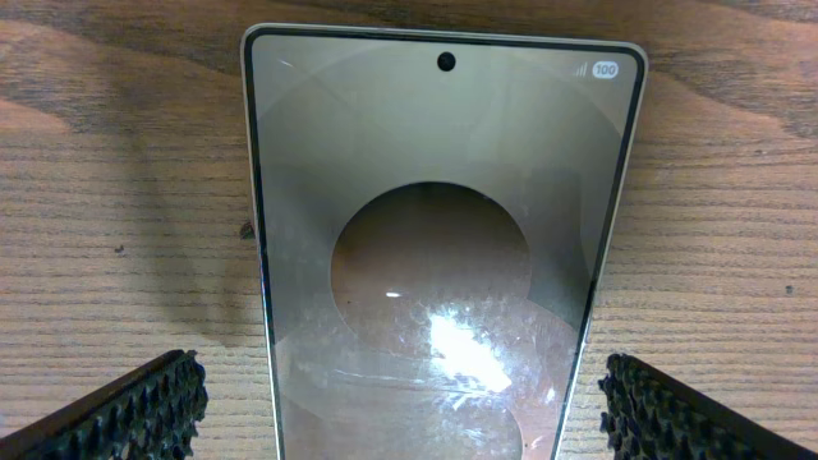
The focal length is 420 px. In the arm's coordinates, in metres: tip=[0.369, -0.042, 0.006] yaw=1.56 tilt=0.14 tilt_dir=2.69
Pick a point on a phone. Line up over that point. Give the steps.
Phone: at (441, 138)
Spot straight below the gripper: (405, 340)
Offset right in the picture ≈ 0.007 m
Offset up in the picture ≈ 0.052 m
Picture right, in the arm's axes = (cos(yaw), sin(yaw)) = (cos(1.56), sin(1.56)) = (0.011, 1.000)
Picture up, in the arm's axes = (-sin(yaw), cos(yaw)) = (-1.000, 0.011)
Move = offset right × picture right + offset up × picture up = 0.007 × (0.011, 1.000) + 0.052 × (-1.000, 0.011) = (-0.052, 0.008) m
New position = tip + move = (0.369, -0.042) + (-0.052, 0.008) = (0.317, -0.034) m
Length of the move = √((-0.052)² + 0.008²) = 0.053 m
Lined up already (within 0.02 m)? 0.053 ≥ 0.02, so no
